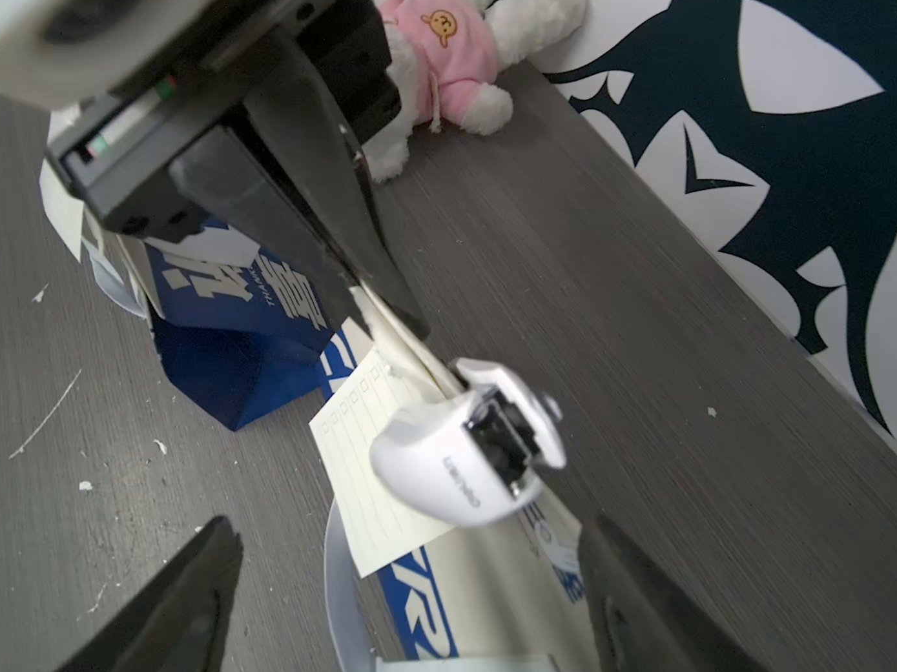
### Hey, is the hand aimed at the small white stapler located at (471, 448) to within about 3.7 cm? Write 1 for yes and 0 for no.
1

